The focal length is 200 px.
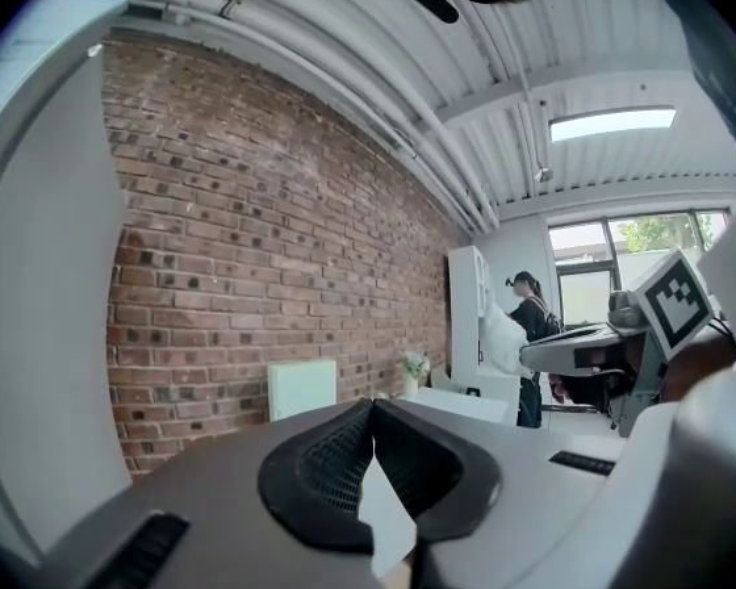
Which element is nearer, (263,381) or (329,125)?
(263,381)

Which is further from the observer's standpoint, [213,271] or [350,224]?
[350,224]

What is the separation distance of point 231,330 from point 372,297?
702mm

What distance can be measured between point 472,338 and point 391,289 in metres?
0.930

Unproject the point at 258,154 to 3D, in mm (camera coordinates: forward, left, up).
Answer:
(660, 441, 578)

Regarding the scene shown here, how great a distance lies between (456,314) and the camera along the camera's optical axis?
1690 mm

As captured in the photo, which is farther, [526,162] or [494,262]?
[494,262]

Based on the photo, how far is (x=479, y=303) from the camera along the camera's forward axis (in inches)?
62.80

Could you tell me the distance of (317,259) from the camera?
0.846m

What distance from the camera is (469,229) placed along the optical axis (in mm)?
2730

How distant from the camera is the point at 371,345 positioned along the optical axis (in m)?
1.041

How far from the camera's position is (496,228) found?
2.372m

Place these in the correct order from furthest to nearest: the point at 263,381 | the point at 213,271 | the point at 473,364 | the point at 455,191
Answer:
1. the point at 455,191
2. the point at 473,364
3. the point at 263,381
4. the point at 213,271

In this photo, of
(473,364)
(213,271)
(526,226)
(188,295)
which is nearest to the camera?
(188,295)

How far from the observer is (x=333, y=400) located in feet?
2.233

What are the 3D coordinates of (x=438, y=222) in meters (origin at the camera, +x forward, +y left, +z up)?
(1.876, -0.698, 0.720)

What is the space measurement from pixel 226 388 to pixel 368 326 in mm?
708

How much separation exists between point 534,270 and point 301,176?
2.875m

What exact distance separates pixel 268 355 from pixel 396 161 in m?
1.615

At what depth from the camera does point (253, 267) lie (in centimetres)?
64.4

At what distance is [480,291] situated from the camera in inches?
65.73

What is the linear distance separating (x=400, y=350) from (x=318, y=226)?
87.0 centimetres

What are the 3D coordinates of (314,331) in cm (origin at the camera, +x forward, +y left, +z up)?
(80.3, 22.3, -15.6)
